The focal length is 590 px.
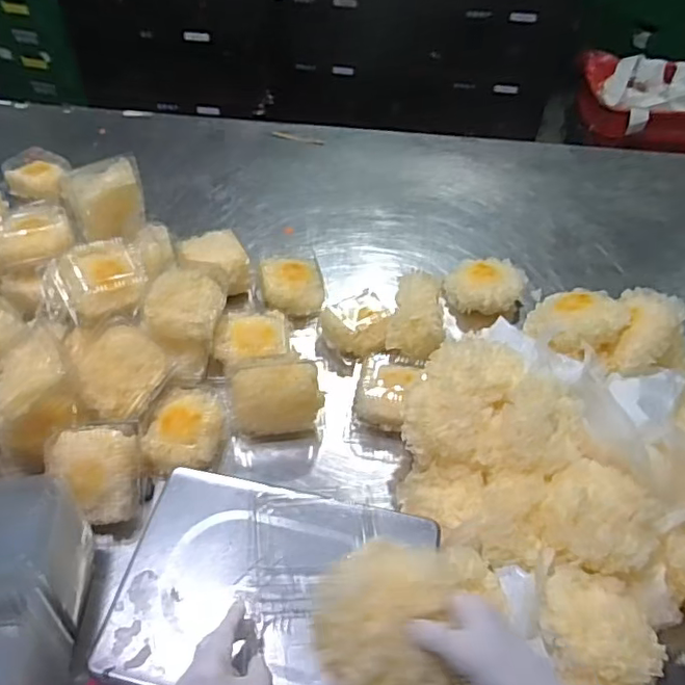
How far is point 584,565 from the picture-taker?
646 millimetres

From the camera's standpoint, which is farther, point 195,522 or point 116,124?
point 116,124

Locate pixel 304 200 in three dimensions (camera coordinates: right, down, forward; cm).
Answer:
(-7.9, -26.7, 115.9)

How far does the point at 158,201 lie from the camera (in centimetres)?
115.2

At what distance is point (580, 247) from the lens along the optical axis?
1.10 metres

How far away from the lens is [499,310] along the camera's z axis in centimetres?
94.9

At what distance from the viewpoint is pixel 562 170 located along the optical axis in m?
1.25

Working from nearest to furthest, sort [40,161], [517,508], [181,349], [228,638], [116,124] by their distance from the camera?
[228,638] → [517,508] → [181,349] → [40,161] → [116,124]

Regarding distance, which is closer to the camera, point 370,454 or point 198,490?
point 198,490

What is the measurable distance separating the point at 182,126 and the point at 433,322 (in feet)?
2.68

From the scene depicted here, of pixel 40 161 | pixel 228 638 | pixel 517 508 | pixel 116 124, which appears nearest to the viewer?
pixel 228 638

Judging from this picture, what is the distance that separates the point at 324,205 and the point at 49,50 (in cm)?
186.3

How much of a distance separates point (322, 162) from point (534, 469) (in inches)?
31.51

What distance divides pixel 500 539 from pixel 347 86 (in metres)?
1.89

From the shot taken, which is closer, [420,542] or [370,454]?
[420,542]

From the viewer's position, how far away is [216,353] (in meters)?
0.83

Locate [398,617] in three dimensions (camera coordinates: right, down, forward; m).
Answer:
(0.038, 0.192, 0.402)

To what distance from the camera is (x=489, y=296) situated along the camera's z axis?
0.94 metres

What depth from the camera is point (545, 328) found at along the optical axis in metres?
0.82

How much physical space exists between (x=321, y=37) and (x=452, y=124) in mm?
536

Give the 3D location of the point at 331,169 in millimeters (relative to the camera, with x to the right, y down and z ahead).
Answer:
(-29, -342, 1228)

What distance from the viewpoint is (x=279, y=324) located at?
858 millimetres

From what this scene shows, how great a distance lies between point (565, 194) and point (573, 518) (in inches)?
29.31
